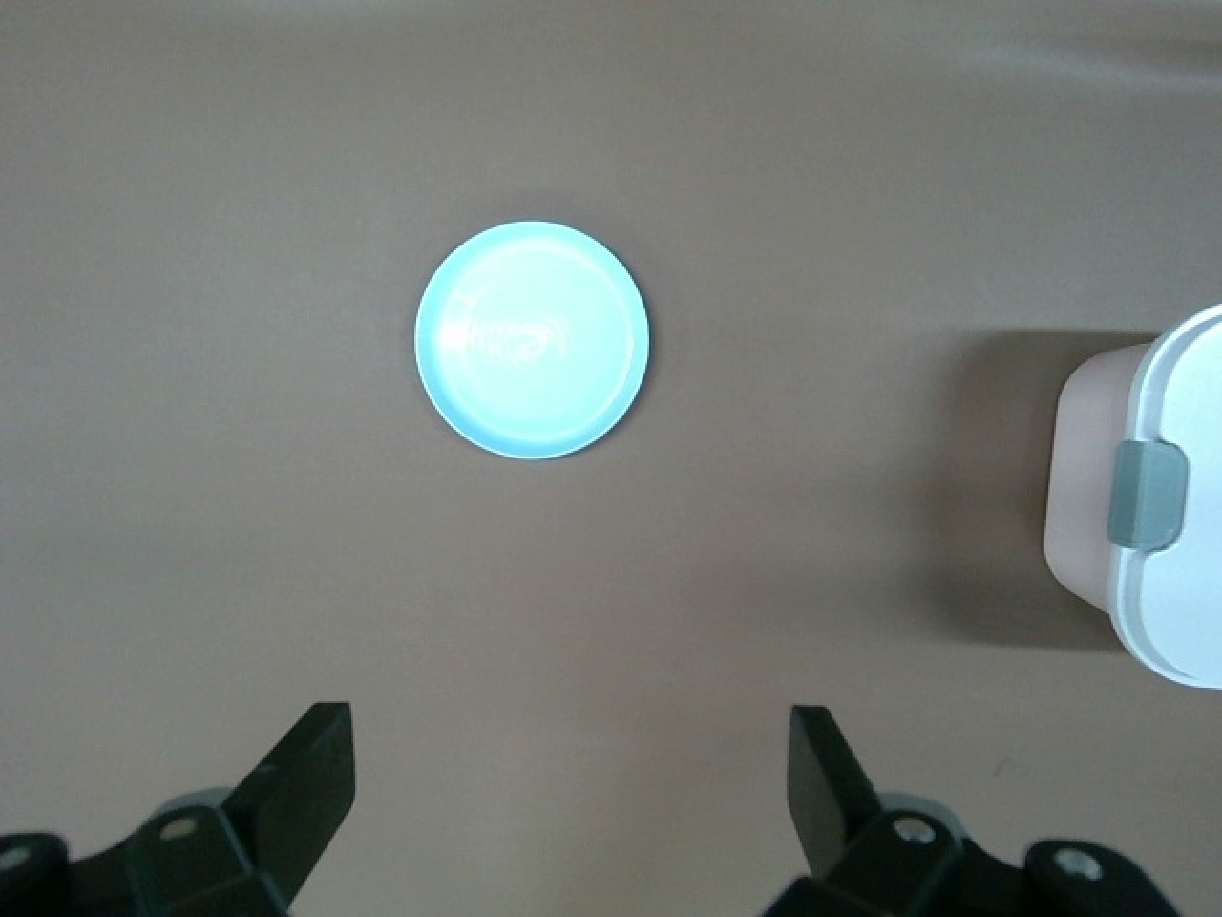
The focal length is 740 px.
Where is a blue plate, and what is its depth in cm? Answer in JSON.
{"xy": [531, 325], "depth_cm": 59.1}
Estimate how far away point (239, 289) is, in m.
0.605
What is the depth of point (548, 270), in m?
0.585
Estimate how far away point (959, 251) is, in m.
0.579
